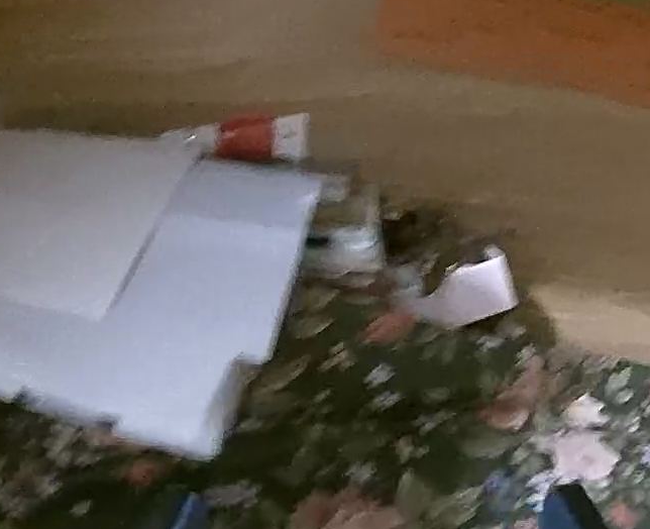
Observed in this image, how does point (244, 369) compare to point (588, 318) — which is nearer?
point (244, 369)

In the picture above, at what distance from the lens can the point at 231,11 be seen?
349mm

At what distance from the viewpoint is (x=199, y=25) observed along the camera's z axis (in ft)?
1.160

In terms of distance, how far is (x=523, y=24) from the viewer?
0.339 m

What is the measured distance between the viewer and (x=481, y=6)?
0.336 metres

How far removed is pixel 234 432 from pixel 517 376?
0.172m

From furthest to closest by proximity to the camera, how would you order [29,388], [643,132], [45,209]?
[643,132] > [45,209] > [29,388]

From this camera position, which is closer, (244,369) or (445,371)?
(244,369)

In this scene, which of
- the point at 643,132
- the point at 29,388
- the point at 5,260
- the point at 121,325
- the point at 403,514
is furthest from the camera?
the point at 643,132

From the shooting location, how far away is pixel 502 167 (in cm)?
38.7

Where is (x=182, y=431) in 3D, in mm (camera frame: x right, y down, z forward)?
(-48, 54, 195)

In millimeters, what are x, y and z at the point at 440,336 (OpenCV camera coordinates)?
(61, 38, 319)

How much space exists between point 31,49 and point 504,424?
15.68 inches

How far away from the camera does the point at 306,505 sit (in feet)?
1.012

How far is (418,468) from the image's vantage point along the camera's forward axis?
1.108 feet

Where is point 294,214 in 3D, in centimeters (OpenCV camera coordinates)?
(-1.4, -2.2, 27.7)

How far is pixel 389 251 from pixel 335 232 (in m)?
0.078

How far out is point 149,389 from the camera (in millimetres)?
207

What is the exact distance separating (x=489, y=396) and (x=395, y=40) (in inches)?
8.64

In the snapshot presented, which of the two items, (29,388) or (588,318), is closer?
(29,388)

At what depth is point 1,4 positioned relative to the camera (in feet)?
1.128

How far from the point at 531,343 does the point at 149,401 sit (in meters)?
0.248

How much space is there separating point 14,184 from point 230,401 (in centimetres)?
17.1
